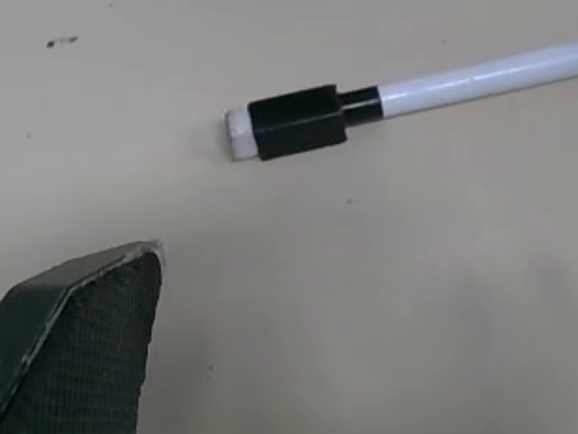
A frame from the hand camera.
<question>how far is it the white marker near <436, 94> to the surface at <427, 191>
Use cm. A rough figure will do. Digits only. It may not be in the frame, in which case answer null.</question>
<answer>3</answer>
